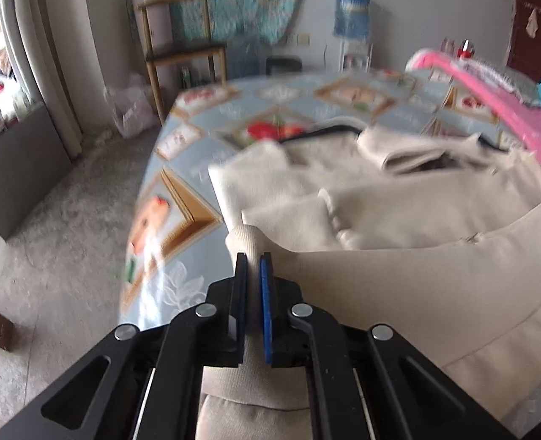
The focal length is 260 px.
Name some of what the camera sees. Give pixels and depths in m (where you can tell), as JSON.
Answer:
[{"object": "cream garment", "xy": [421, 292], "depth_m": 0.149}, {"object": "fruit-patterned bed sheet", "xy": [184, 165], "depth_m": 0.287}, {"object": "pink blanket", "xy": [514, 118]}, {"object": "wooden chair", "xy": [184, 38]}]

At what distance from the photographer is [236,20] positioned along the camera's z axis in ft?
4.578

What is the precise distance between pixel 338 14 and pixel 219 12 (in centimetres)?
84.2

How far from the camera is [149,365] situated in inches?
2.60

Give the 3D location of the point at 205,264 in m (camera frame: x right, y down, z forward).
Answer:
(-0.050, 0.035, 0.198)

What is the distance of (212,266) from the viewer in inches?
7.74

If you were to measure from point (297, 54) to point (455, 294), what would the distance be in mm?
1986

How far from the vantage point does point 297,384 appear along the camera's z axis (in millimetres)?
111

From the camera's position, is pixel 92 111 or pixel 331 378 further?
pixel 92 111

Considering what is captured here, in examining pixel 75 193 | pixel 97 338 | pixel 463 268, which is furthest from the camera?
pixel 75 193

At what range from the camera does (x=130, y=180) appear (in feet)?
3.246

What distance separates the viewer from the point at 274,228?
0.637 feet

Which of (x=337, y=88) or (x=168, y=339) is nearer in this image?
(x=168, y=339)

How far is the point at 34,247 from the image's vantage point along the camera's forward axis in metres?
0.734

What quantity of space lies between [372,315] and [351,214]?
91 millimetres

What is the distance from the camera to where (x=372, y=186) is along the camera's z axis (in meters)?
0.218

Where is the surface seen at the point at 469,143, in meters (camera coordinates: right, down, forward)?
(0.265, -0.093, 0.258)

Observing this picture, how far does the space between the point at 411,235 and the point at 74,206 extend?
3.847 ft
